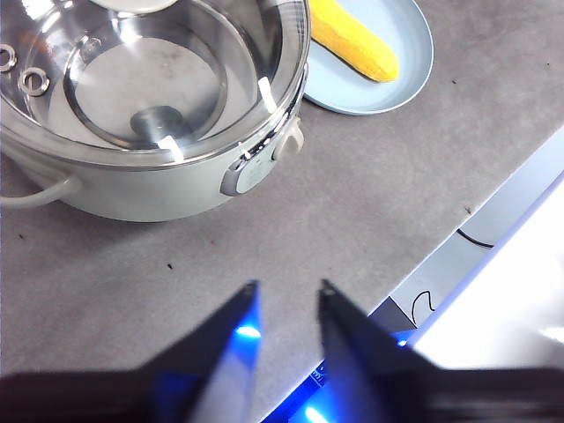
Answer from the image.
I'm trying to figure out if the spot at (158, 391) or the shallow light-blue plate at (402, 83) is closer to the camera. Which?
the spot at (158, 391)

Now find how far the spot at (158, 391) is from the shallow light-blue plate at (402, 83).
approximately 44.7 cm

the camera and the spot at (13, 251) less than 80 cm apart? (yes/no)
yes

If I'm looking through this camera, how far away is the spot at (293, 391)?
approximately 36.1 cm

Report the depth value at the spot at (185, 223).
approximately 37.5 cm

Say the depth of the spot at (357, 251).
approximately 40.2 cm

